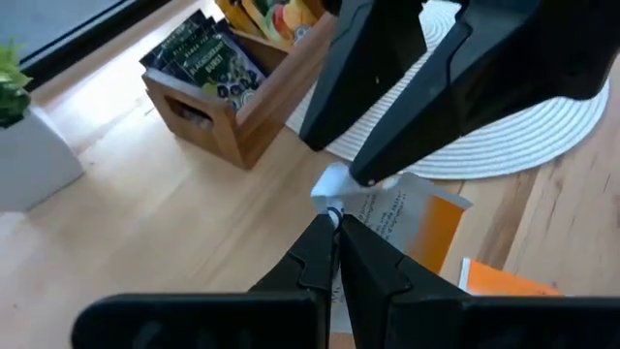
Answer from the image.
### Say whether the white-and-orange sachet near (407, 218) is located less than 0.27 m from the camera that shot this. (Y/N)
Y

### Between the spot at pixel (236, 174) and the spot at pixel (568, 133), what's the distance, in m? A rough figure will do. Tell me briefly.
About 0.28 m apart.

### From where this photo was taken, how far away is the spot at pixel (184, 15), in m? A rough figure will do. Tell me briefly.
0.35 m or so.

